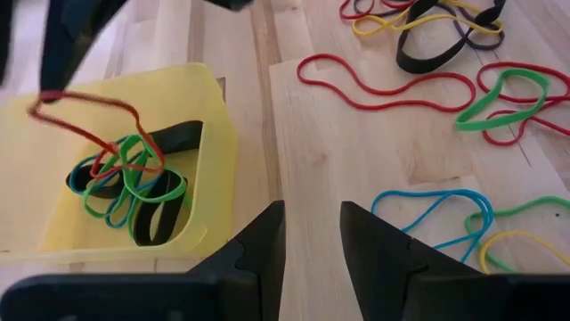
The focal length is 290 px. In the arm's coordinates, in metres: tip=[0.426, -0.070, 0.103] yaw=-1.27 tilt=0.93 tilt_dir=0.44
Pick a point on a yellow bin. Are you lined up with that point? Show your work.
Yellow bin: pixel (215, 134)
Where the gripper would land if lowered vertically: (329, 266)
Error right in the image ~ -0.064 m
Error up in the image ~ 0.073 m
Image right, in the arm's axes = (cos(yaw), sin(yaw)) = (cos(-1.27), sin(-1.27)) = (0.296, -0.955)
Image up, in the arm's axes = (-sin(yaw), cos(yaw)) = (0.955, 0.296)
Move = error right * image right + error up * image up = -0.064 * (0.296, -0.955) + 0.073 * (0.955, 0.296) = (0.051, 0.083) m
Goal = tip + move = (0.426, -0.070) + (0.051, 0.083) = (0.477, 0.013) m
Length of the move = sqrt(0.051**2 + 0.083**2) = 0.097 m
Lined up (within 0.02 m)? 0.097 >= 0.02, so no
